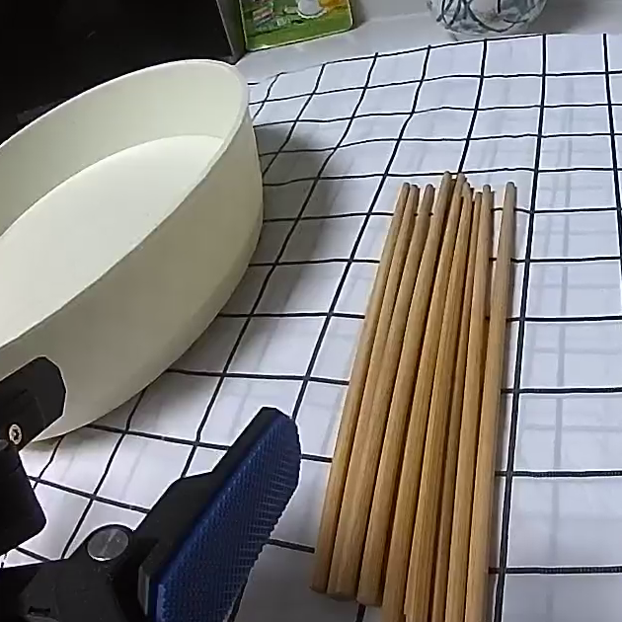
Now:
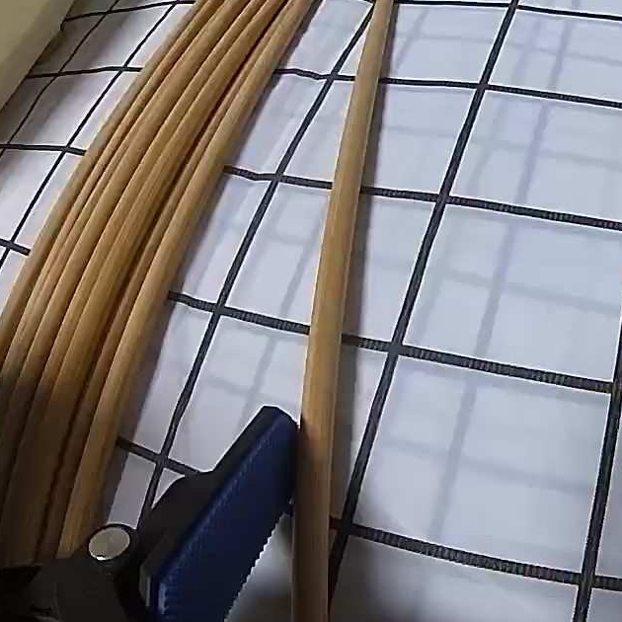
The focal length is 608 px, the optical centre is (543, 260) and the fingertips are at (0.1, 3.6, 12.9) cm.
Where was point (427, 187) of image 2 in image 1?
[617, 313]
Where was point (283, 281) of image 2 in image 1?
[551, 373]
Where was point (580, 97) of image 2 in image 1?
out of view
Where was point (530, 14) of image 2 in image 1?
out of view
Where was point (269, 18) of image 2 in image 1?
[468, 228]
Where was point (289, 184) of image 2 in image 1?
[533, 321]
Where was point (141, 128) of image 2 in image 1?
[414, 297]
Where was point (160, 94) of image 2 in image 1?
[419, 277]
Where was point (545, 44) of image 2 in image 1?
out of view
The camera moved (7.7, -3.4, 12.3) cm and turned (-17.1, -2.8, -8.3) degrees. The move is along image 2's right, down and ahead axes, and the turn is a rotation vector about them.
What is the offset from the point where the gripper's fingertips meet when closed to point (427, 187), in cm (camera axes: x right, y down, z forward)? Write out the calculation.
Match in image 1: (617, 313)
Lens distortion: small
Without the rotation = (617, 313) rotated by (17.1, 2.8, 8.3) degrees = (654, 143)
Shift in x = 654 - 427 = 227 px
Pixels from centre = 654 - 543 = 111 px
Depth = (focal length × move right - pixels from centre × move ahead) / shift = (608 × 7.7 - 111 × 12.3) / 227 = (4681.6 - 1365.3) / 227 = 3316.3 / 227 = 14.6 cm
Right of the camera = (x - centre x) × depth / focal length = (427 - 543) × 14.6 / 608 = -2.8 cm
Down from the camera = (y - centre y) × depth / focal length = (187 - 260) × 14.6 / 608 = -1.8 cm
Offset = (right, down, depth) - fingertips = (-2.8, -1.8, 14.6) - (0.1, 3.6, 12.9) = (-2.9, -5.4, 1.7) cm
Between the fingers? no
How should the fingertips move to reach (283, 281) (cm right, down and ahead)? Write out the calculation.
Match in image 1: (551, 373)
Lens distortion: significant, but it mostly cancels in the depth
Without the rotation = (551, 373) rotated by (17.1, 2.8, 8.3) degrees = (578, 193)
Shift in x = 578 - 283 = 295 px
Pixels from centre = 578 - 543 = 35 px
Depth = (focal length × move right - pixels from centre × move ahead) / shift = (608 × 7.7 - 35 × 12.3) / 295 = (4681.6 - 430.5) / 295 = 4251.1 / 295 = 14.4 cm
Right of the camera ≈ -6.6 cm
Down from the camera ≈ 0.5 cm
Offset = (right, down, depth) - fingertips = (-6.6, 0.5, 14.4) - (0.1, 3.6, 12.9) = (-6.7, -3.1, 1.5) cm
Between the fingers? no
